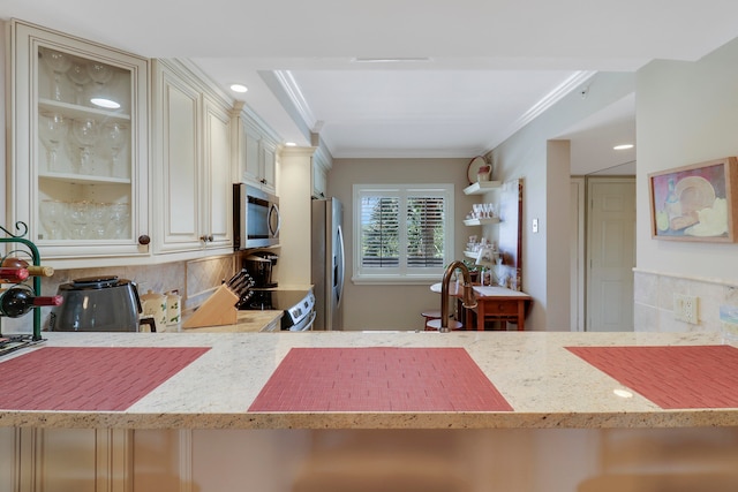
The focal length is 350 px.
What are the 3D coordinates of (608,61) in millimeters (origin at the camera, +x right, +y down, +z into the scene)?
(1198, -924, 1770)

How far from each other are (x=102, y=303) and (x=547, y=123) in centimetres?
312

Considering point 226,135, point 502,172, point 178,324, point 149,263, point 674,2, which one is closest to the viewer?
point 674,2

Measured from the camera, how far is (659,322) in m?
1.71

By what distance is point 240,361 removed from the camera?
3.04 ft

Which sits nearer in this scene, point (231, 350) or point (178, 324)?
point (231, 350)

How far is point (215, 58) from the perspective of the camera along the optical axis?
162 cm

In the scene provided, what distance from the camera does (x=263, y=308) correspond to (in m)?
2.71

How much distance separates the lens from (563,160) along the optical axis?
2.83 meters

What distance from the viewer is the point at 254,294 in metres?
2.94

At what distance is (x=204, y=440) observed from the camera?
2.81ft

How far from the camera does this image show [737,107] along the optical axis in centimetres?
135

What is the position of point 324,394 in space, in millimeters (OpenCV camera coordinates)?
(-93, 312, 741)

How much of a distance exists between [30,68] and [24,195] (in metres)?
0.45

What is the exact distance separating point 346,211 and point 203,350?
375cm

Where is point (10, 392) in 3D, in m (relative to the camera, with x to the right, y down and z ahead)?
(-0.74, 0.30, 0.73)

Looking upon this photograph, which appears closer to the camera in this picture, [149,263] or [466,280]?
[466,280]

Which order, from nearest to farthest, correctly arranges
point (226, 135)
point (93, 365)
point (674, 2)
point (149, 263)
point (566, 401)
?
1. point (566, 401)
2. point (93, 365)
3. point (674, 2)
4. point (149, 263)
5. point (226, 135)

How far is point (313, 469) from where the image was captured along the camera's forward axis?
87 centimetres

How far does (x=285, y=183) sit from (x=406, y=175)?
1775 millimetres

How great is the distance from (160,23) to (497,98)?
7.84ft

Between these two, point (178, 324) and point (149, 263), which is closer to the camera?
point (149, 263)

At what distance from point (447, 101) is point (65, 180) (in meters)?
2.57
